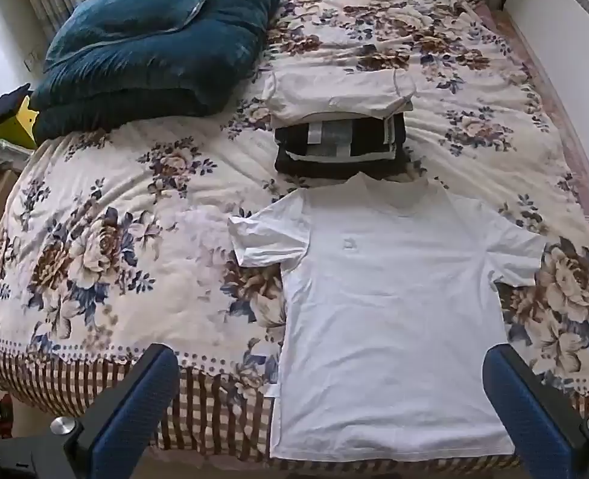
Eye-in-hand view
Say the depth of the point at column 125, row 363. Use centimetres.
66.5 centimetres
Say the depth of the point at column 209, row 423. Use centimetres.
59.6 centimetres
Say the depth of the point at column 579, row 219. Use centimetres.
72.0 centimetres
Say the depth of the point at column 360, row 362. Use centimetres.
63.4 centimetres
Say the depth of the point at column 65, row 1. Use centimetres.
145.6 centimetres
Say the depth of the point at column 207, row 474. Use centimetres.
96.7 centimetres
